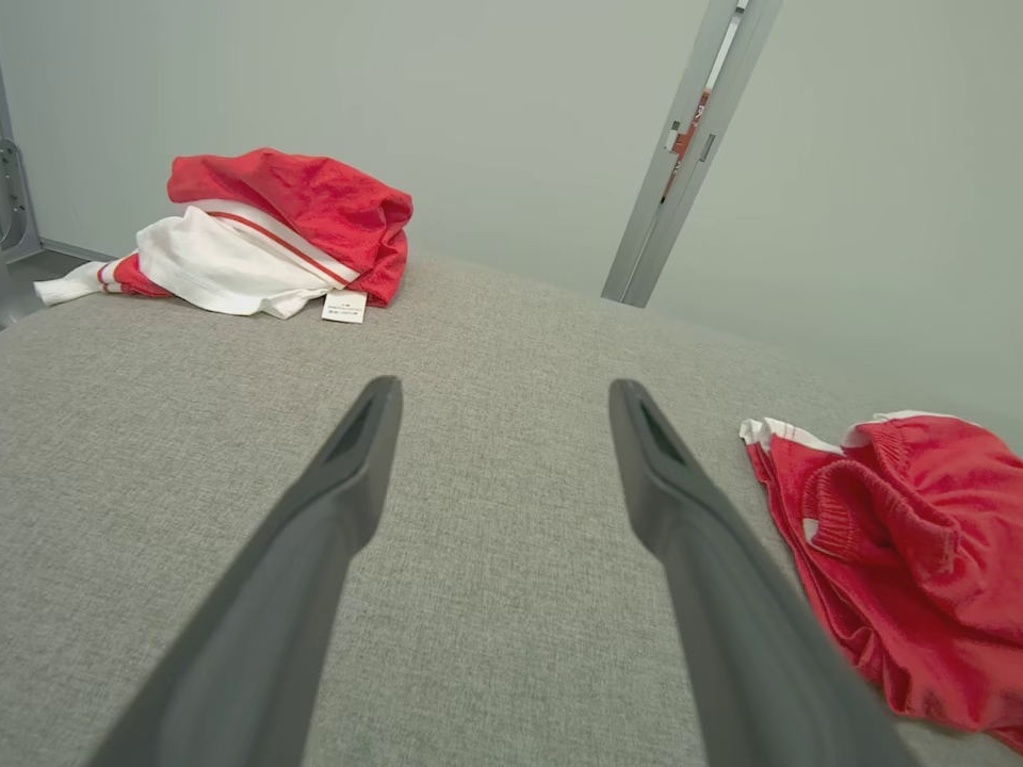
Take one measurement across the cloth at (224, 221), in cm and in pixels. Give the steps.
Real size ≈ 9.8 cm
Edge pixels: (220, 311), (228, 158)
Apparent size = sqrt((228 - 220)^2 + (311 - 158)^2) = 153 px
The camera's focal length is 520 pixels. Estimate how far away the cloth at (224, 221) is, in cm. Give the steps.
Distance from the camera = focal length * real size / apparent size = 520 * 9.8 / 153 = 33.3 cm
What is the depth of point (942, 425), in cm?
26.8
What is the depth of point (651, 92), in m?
0.654
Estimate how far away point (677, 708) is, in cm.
18.6
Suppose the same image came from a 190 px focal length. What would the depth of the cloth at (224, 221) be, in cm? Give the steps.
Distance from the camera = focal length * real size / apparent size = 190 * 9.8 / 153 = 12.2 cm
